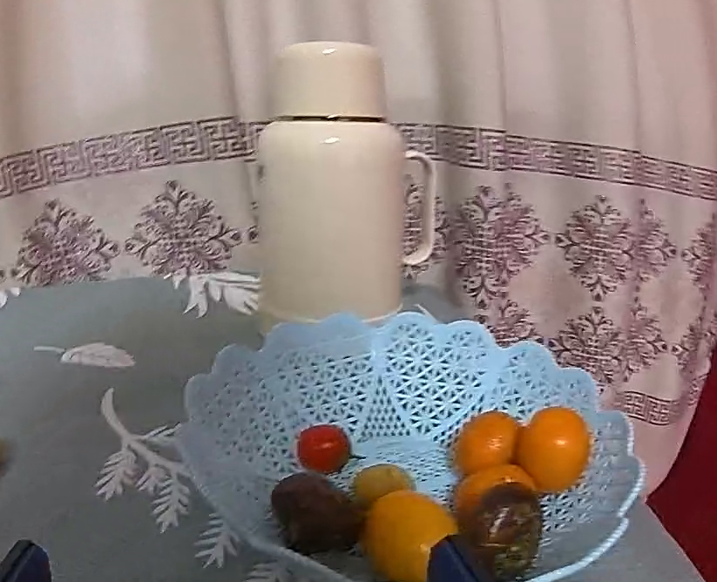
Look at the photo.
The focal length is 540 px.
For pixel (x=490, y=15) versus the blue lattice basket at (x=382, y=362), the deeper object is pixel (x=490, y=15).
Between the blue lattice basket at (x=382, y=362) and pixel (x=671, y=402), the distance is 78.0 cm.
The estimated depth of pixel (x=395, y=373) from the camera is 32.8 cm.
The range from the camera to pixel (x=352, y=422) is 30.9 cm.
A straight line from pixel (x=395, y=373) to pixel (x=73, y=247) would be 47.6 cm long.
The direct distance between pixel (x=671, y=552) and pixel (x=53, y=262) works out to 67.6 cm.
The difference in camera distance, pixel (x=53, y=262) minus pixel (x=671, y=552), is 37.4 cm.
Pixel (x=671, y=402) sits 85.2 cm from the camera.
